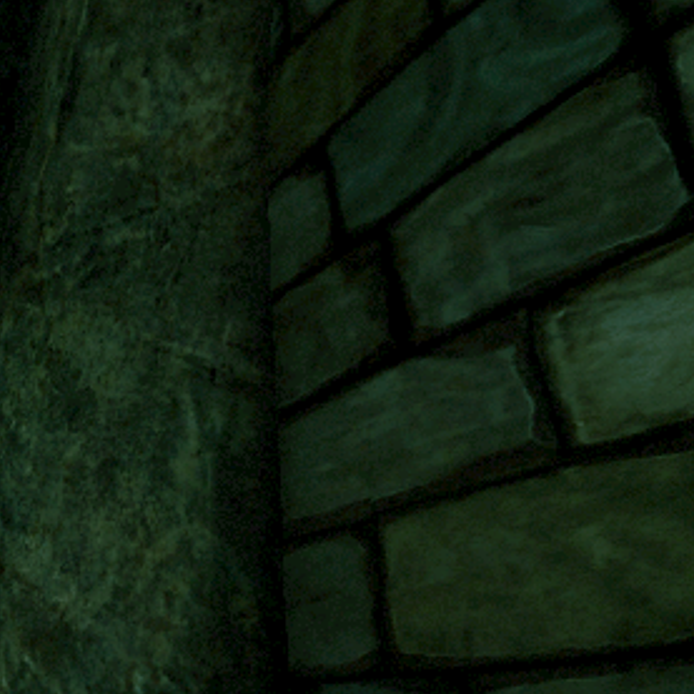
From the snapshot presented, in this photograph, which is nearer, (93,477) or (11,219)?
(93,477)

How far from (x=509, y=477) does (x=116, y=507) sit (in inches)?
61.3

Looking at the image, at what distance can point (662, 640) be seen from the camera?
5.90ft

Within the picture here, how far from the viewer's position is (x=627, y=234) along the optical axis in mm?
2083

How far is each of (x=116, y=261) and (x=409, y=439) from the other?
1.65m

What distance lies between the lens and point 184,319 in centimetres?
306

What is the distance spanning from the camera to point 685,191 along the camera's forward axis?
2.02 meters

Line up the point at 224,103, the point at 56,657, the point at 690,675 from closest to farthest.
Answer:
the point at 690,675
the point at 56,657
the point at 224,103

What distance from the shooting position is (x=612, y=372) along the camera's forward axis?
6.64 ft

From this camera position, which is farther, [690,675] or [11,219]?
[11,219]

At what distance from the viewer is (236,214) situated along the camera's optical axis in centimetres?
310

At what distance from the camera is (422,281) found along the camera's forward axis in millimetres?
2469

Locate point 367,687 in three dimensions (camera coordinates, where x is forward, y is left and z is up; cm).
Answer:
(227, -6, -99)

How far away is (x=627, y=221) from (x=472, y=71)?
703 mm

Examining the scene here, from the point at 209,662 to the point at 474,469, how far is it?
1.13 m

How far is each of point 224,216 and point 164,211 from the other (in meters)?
0.31

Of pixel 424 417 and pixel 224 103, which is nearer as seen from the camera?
pixel 424 417

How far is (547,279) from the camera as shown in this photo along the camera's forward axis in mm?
2195

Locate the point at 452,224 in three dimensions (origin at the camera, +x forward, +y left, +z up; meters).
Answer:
(2.44, -0.26, 0.32)

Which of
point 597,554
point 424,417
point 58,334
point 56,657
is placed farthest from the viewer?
point 58,334

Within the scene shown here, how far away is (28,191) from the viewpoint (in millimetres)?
3761

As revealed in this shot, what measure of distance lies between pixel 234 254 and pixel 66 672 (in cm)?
175

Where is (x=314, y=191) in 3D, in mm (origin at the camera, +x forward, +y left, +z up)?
(2883, 136, 508)
